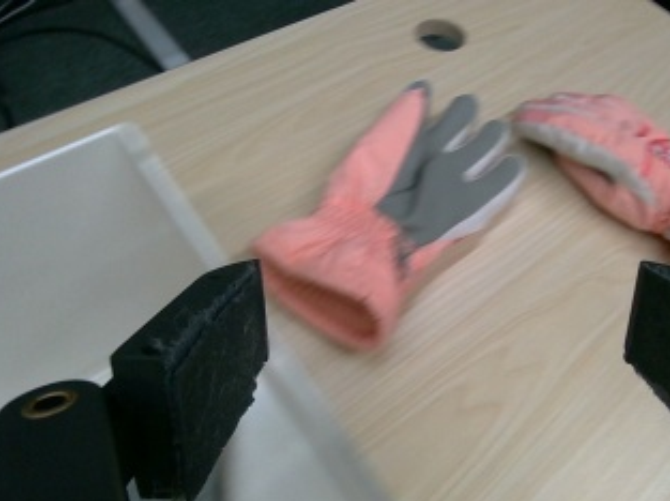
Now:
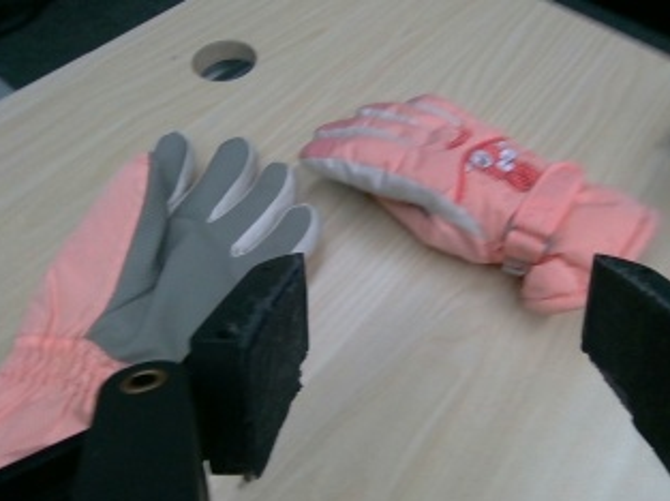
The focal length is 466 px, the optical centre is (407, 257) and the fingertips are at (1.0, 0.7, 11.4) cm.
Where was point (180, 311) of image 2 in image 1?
[437, 208]
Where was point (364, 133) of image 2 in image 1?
[572, 112]
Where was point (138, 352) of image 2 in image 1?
[412, 225]
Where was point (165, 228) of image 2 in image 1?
[425, 147]
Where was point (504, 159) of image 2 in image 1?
out of view
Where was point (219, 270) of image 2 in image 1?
[456, 188]
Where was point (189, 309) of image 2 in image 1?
[443, 208]
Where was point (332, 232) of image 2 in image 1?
[527, 182]
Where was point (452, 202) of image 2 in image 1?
[638, 176]
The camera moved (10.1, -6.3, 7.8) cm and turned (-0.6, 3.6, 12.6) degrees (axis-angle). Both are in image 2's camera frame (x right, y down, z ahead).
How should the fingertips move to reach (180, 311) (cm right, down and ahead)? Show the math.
In image 1: (437, 208)
Lens distortion: small
With the camera's turn undone = (437, 208) rotated by (0.6, -3.6, -12.6) degrees = (396, 201)
Parallax in x = 396 − 180 = 216 px
Pixels from centre = 396 − 407 = -11 px
Depth = (focal length × move right − pixels from centre × move ahead) / parallax = (466 × 10.1 − (-11) × 7.8) / 216 = (4706.6 − (-85.8)) / 216 = 4792.4 / 216 = 22.2 cm
Right of the camera = (x − centre x) × depth / focal length = (180 − 407) × 22.2 / 466 = -10.8 cm
Down from the camera = (y − centre y) × depth / focal length = (311 − 257) × 22.2 / 466 = 2.6 cm
From the fingertips = (right, down, depth) − fingertips = (-10.8, 2.6, 22.2) − (1.0, 0.7, 11.4) = (-11.8, 1.9, 10.8) cm
If I closed now, would that point be between the fingertips? no
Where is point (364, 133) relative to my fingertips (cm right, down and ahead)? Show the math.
In image 1: (572, 112)
Lens distortion: small
With the camera's turn undone = (572, 112) rotated by (0.6, -3.6, -12.6) degrees = (505, 80)
Parallax in x = 505 − 364 = 141 px
Pixels from centre = 505 − 407 = 98 px
Depth = (focal length × move right − pixels from centre × move ahead) / parallax = (466 × 10.1 − 98 × 7.8) / 141 = (4706.6 − 764.4) / 141 = 3942.2 / 141 = 28.0 cm
Right of the camera = (x − centre x) × depth / focal length = (364 − 407) × 28.0 / 466 = -2.6 cm
Down from the camera = (y − centre y) × depth / focal length = (133 − 257) × 28.0 / 466 = -7.5 cm
From the fingertips = (right, down, depth) − fingertips = (-2.6, -7.5, 28.0) − (1.0, 0.7, 11.4) = (-3.6, -8.2, 16.6) cm
If I closed now, would that point be between the fingertips? no
